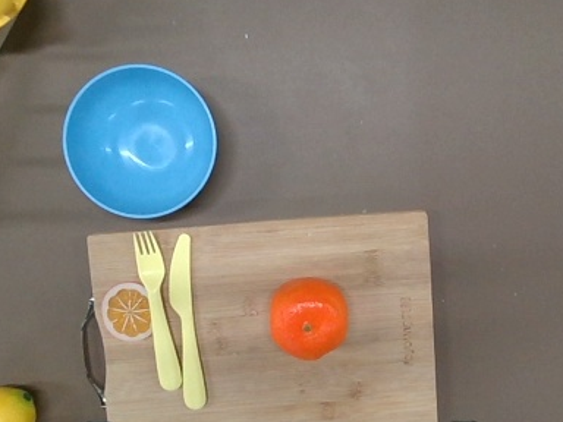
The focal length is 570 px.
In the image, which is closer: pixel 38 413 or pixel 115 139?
pixel 115 139

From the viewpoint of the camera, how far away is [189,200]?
1.674 ft

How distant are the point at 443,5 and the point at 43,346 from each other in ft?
1.706

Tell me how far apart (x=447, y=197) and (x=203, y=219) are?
24.3cm

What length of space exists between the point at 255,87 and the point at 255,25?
2.30 inches

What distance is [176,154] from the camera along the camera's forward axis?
0.548 m

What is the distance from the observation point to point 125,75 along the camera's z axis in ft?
1.683

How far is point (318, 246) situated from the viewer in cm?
55.0

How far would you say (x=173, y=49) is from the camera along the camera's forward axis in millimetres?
555

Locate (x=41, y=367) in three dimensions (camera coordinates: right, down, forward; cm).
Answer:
(-24.1, 15.8, 58.4)

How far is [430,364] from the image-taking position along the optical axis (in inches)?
21.82

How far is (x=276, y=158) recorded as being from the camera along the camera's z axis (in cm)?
56.0

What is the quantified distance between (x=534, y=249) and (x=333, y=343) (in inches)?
8.99

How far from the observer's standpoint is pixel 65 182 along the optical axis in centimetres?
56.9

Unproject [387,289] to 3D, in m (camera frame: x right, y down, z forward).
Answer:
(0.104, 0.077, 0.550)

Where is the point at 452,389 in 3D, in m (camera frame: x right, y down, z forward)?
(0.175, 0.183, 0.569)

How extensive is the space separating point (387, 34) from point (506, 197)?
0.199 meters

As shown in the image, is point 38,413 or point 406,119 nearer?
point 406,119

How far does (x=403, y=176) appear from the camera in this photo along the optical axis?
556 mm

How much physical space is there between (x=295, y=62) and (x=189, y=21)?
0.108 metres
